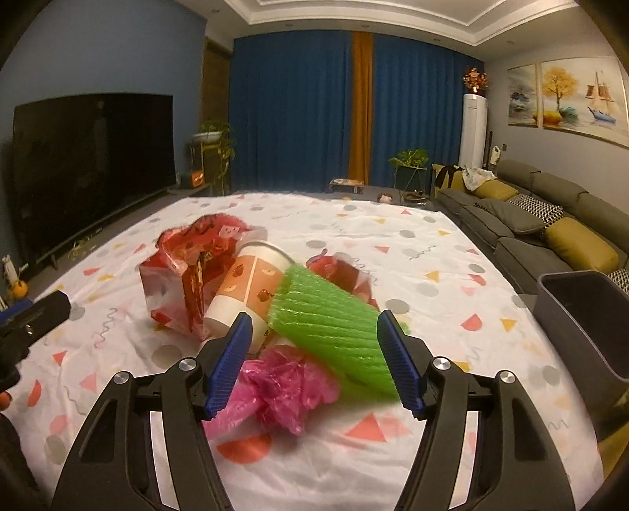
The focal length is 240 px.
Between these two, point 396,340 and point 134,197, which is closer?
point 396,340

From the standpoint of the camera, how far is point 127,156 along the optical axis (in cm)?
120.1

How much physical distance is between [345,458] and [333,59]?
3577 millimetres

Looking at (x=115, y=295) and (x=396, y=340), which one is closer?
(x=396, y=340)

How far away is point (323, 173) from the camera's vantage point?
315.6cm

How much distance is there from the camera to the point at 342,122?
2814mm

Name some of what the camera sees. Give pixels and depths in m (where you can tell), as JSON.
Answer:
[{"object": "green ribbed foam sleeve", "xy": [330, 326], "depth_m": 0.139}, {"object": "red wrapper", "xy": [346, 271], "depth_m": 0.205}, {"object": "grey sofa", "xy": [483, 224], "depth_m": 1.434}, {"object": "dark grey bin", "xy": [582, 315]}, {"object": "crumpled red bag", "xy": [185, 271], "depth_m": 0.178}]

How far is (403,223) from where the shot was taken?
494mm

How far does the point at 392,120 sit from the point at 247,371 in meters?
3.366

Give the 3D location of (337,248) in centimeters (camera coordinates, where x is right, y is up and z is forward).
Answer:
(3.9, 1.5, 38.2)

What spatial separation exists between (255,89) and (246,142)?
0.792 meters

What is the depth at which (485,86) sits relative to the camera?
202.9 cm

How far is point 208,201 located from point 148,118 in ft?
4.700

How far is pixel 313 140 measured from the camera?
9.707ft

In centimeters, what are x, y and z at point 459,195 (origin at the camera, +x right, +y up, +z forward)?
(143.0, 60.5, 201.8)

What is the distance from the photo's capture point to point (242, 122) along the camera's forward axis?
2.925 meters

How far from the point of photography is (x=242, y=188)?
3361 millimetres

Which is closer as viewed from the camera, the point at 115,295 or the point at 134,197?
the point at 115,295
